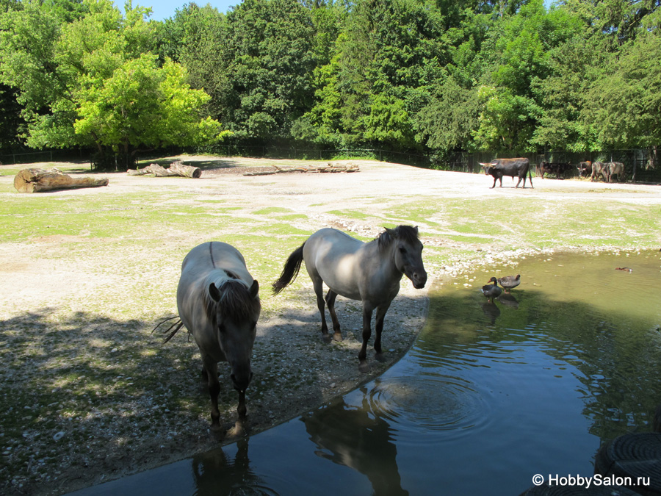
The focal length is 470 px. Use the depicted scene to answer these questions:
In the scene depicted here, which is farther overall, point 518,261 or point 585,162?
point 585,162

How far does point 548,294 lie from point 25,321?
9822 mm

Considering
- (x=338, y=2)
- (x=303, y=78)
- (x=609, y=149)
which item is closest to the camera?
(x=609, y=149)

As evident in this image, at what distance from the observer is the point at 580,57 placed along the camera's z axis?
38.3 m

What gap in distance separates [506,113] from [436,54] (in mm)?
17293

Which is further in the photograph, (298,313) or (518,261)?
(518,261)

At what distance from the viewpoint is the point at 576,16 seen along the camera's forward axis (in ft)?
142

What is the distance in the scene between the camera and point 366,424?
504cm

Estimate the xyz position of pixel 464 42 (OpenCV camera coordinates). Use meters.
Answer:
(17.35, -26.62, 60.22)

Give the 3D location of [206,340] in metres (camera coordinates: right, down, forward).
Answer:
(-1.19, 0.89, 4.49)

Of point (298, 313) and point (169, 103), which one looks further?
point (169, 103)

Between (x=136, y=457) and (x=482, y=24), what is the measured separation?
6816 centimetres

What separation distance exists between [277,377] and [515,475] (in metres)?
2.92

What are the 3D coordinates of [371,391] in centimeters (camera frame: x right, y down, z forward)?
(51, 176, 572)

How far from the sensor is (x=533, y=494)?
9.07ft

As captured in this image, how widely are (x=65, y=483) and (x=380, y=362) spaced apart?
12.8ft

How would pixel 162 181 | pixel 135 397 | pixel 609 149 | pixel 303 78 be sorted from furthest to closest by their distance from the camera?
1. pixel 303 78
2. pixel 609 149
3. pixel 162 181
4. pixel 135 397

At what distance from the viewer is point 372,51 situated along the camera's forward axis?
5562cm

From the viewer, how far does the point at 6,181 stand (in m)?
28.4

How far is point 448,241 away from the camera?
560 inches

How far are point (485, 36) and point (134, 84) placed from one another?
150ft

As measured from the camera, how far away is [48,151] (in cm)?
5053

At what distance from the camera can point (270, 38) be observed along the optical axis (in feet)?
177
